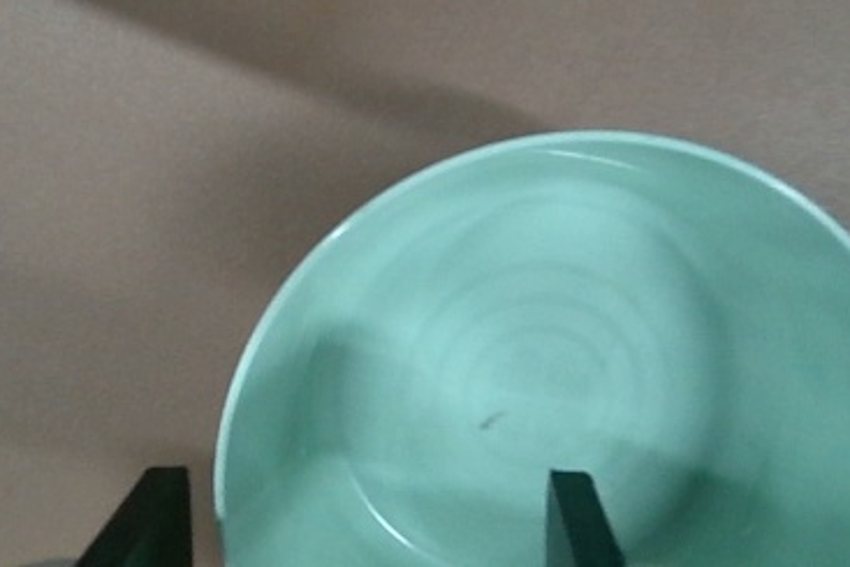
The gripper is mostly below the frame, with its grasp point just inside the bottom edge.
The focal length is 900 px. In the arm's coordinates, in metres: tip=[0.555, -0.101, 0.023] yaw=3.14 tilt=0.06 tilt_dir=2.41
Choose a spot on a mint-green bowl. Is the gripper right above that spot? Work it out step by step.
Mint-green bowl: at (617, 306)
Spot straight below the gripper: (368, 487)
Offset right in the picture ≈ 0.053 m
Offset up in the picture ≈ 0.037 m
Picture right, in the arm's axes = (cos(yaw), sin(yaw)) = (cos(3.14), sin(3.14)) = (-1.000, 0.002)
Picture up, in the arm's axes = (-sin(yaw), cos(yaw)) = (-0.002, -1.000)
Move = offset right · picture right + offset up · picture up = 0.053 · (-1.000, 0.002) + 0.037 · (-0.002, -1.000) = (-0.053, -0.037) m
Goal = tip + move = (0.555, -0.101) + (-0.053, -0.037) = (0.502, -0.138) m
Distance to move = √((-0.053)² + (-0.037)²) = 0.065 m
Lined up (within 0.02 m)? 0.065 ≥ 0.02, so no
